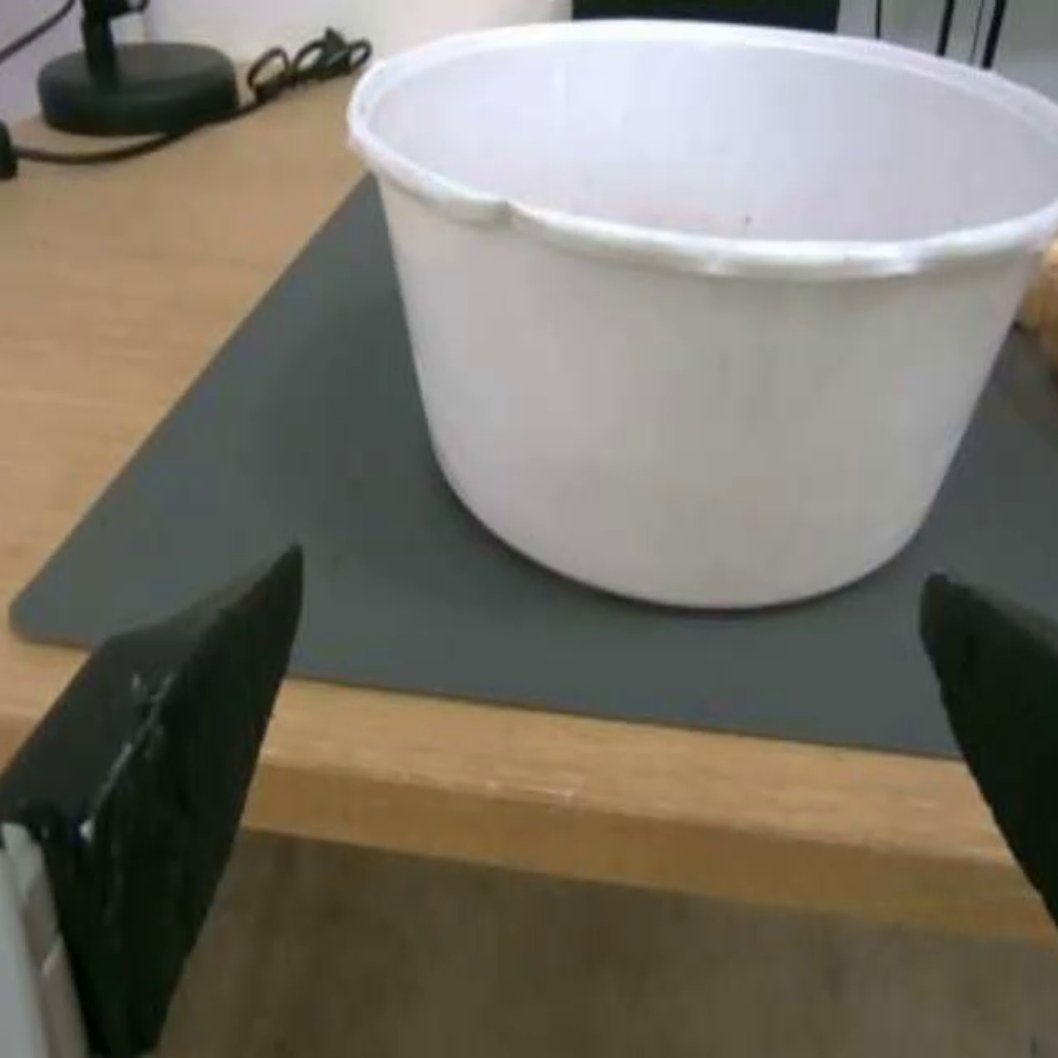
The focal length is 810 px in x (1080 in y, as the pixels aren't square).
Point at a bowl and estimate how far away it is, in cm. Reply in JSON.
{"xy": [713, 329], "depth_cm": 18.5}
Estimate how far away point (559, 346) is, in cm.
20.1
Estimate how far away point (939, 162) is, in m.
0.291
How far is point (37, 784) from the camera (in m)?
0.076
